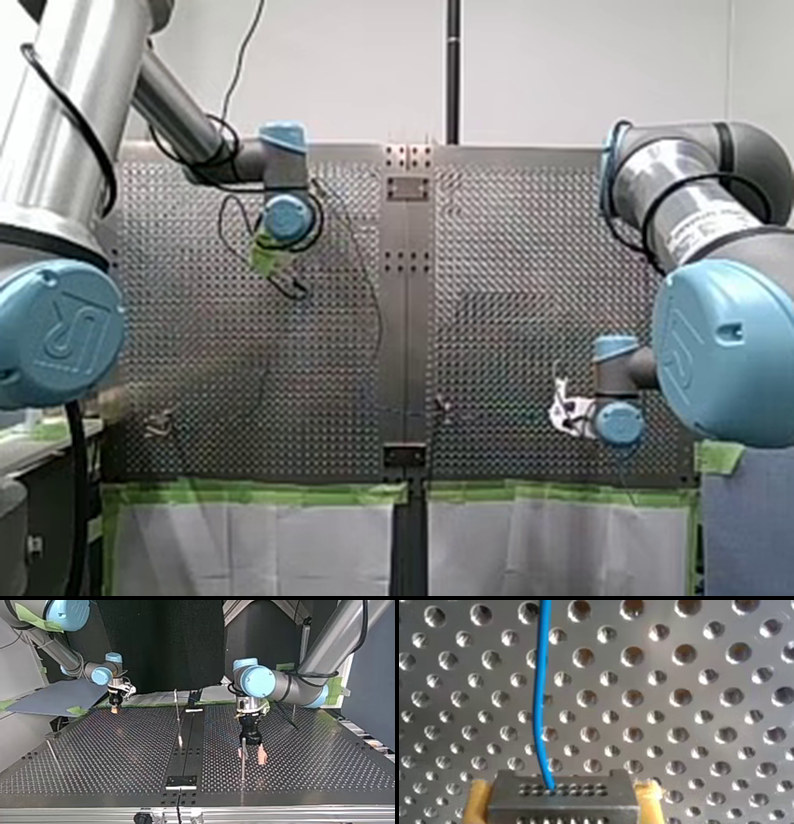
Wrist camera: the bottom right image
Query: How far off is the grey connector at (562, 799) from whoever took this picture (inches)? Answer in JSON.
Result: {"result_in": 4.4}
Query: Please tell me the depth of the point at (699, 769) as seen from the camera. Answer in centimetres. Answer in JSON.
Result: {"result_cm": 20.7}
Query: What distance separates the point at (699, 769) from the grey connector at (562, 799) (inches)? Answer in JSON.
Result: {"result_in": 4.4}
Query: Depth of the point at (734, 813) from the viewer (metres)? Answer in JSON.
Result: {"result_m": 0.225}
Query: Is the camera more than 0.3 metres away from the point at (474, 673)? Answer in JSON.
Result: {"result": false}
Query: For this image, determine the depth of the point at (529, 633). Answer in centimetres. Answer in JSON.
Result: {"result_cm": 17.4}
